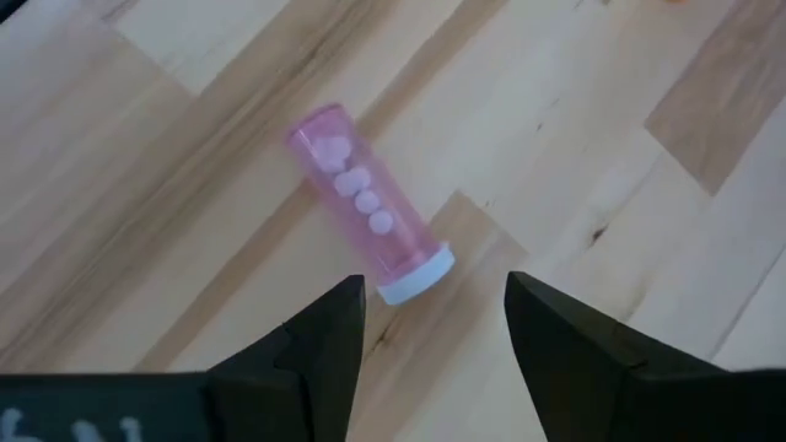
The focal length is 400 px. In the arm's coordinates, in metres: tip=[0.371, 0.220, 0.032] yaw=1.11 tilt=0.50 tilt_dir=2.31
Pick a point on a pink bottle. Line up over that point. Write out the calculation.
Pink bottle: pixel (410, 262)
Where the gripper would land: (427, 288)
Error right in the image ~ -0.005 m
Error up in the image ~ 0.008 m
Image right, in the arm's axes = (cos(yaw), sin(yaw)) = (cos(1.11), sin(1.11)) = (0.445, 0.896)
Image up, in the arm's axes = (-sin(yaw), cos(yaw)) = (-0.896, 0.445)
Move = error right * image right + error up * image up = -0.005 * (0.445, 0.896) + 0.008 * (-0.896, 0.445) = (-0.009, -0.001) m
New position = tip + move = (0.371, 0.220) + (-0.009, -0.001) = (0.362, 0.219) m
Length of the move = sqrt((-0.009)**2 + (-0.001)**2) = 0.009 m
Already lined up (within 0.02 m)? 0.009 < 0.02, so yes
